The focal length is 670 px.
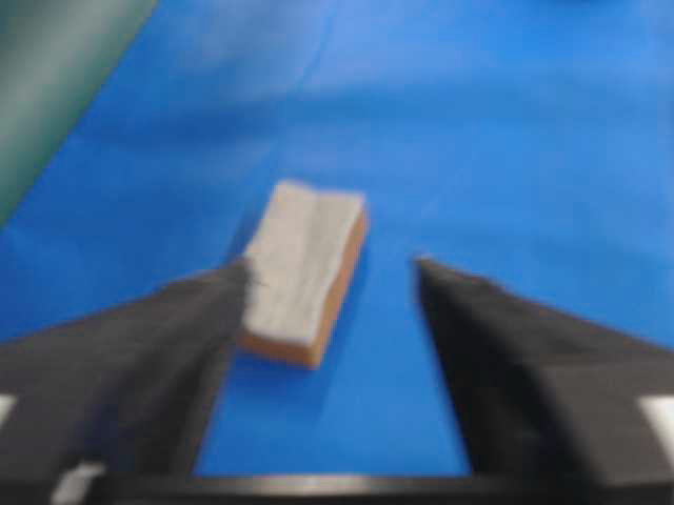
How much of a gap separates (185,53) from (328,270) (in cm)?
29.7

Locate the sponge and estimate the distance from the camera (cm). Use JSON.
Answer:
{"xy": [304, 271], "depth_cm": 35.0}

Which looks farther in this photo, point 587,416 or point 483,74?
point 483,74

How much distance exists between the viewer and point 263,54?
1.816ft

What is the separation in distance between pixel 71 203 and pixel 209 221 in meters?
0.10

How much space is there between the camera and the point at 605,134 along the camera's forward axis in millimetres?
471

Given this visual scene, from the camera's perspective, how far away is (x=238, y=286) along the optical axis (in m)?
0.16

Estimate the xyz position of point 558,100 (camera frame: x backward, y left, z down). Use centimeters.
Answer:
(-49.9, -17.4, -11.0)

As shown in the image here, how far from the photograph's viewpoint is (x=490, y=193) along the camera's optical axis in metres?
0.44

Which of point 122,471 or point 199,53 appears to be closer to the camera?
point 122,471

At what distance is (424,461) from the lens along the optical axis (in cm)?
32.0

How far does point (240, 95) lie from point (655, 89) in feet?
1.03

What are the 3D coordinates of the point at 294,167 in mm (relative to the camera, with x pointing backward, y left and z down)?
(-463, 21, -55)

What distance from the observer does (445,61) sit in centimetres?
53.6

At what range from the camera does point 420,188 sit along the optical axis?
17.50 inches

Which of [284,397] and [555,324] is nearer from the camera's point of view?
[555,324]

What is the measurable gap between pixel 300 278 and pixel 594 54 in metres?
0.34

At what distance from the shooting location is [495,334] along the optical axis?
108 millimetres
